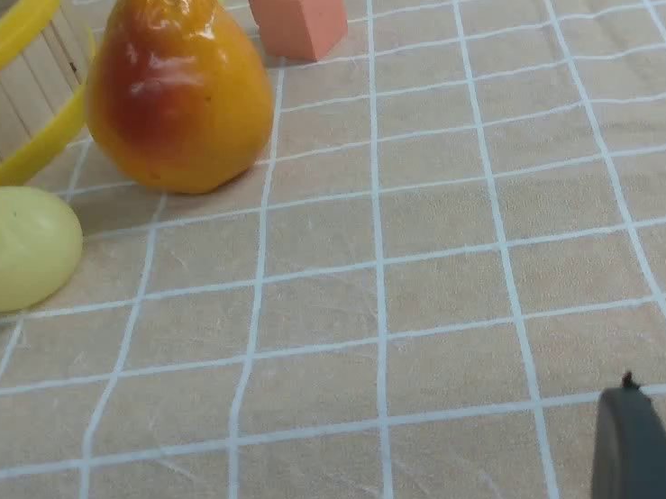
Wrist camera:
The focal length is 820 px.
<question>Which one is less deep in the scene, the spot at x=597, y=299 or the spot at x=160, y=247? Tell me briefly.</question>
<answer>The spot at x=597, y=299.</answer>
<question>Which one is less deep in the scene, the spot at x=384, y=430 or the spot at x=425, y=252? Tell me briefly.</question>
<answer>The spot at x=384, y=430.</answer>
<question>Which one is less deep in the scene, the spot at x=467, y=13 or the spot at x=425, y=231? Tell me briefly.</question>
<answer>The spot at x=425, y=231.</answer>
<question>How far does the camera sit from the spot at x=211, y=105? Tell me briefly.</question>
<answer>Somewhere near 32.6 centimeters.</answer>
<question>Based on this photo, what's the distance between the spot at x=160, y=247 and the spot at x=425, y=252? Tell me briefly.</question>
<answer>Close to 11.4 centimeters.</answer>
